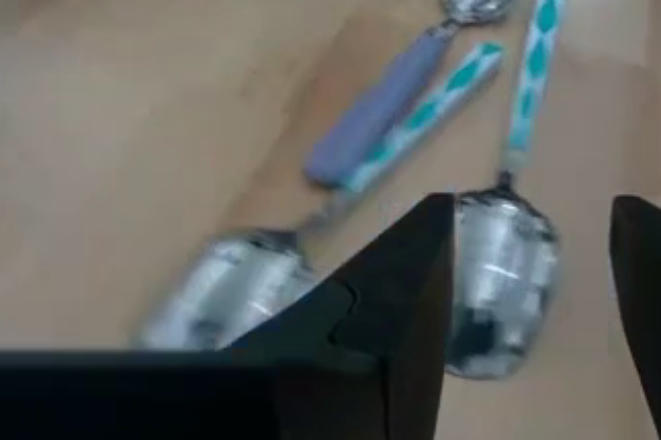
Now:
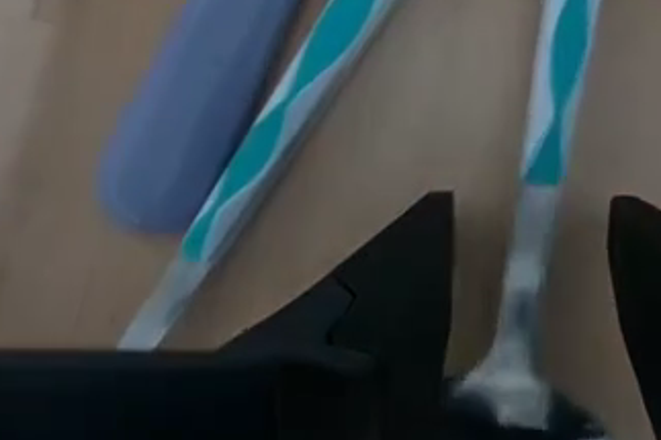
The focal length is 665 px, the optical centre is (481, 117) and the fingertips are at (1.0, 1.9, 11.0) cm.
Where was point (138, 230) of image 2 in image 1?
[318, 185]
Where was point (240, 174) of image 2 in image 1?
[375, 160]
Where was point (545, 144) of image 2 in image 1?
[516, 133]
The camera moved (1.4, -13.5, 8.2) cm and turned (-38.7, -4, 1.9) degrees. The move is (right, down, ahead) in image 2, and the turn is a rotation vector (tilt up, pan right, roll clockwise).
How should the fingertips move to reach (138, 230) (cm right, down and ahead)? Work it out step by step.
Same point in image 1: (318, 185)
Lens distortion: small
Corrected for the turn = (318, 185) rotated by (38.7, 4, -1.9) degrees = (338, -303)
Parallax in y = -303 - 230 = -533 px
Pixels from centre = -303 - 117 = -420 px
Depth = (focal length · move down - pixels from centre · move ahead) / parallax = (665 · (-13.5) - (-420) · 8.2) / (-533) = (-8977.5 - (-3444)) / (-533) = -5533.5 / (-533) = 10.4 cm
Right of the camera = (x - centre x) · depth / focal length = (138 - 481) · 10.4 / 665 = -5.4 cm
Down from the camera = (y - centre y) · depth / focal length = (230 - 117) · 10.4 / 665 = 1.8 cm
Offset = (right, down, depth) - fingertips = (-5.4, 1.8, 10.4) - (1.0, 1.9, 11.0) = (-6.4, -0.1, -0.6) cm
Between the fingers? no
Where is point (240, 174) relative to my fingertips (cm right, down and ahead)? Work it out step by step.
Same point in image 1: (375, 160)
Lens distortion: small
Corrected for the turn = (375, 160) rotated by (38.7, 4, -1.9) degrees = (400, -343)
Parallax in y = -343 - 174 = -517 px
Pixels from centre = -343 - 117 = -460 px
Depth = (focal length · move down - pixels from centre · move ahead) / parallax = (665 · (-13.5) - (-460) · 8.2) / (-517) = (-8977.5 - (-3772)) / (-517) = -5205.5 / (-517) = 10.1 cm
Right of the camera = (x - centre x) · depth / focal length = (240 - 481) · 10.1 / 665 = -3.7 cm
Down from the camera = (y - centre y) · depth / focal length = (174 - 117) · 10.1 / 665 = 0.9 cm
Offset = (right, down, depth) - fingertips = (-3.7, 0.9, 10.1) - (1.0, 1.9, 11.0) = (-4.7, -1.0, -0.9) cm
Between the fingers? maybe
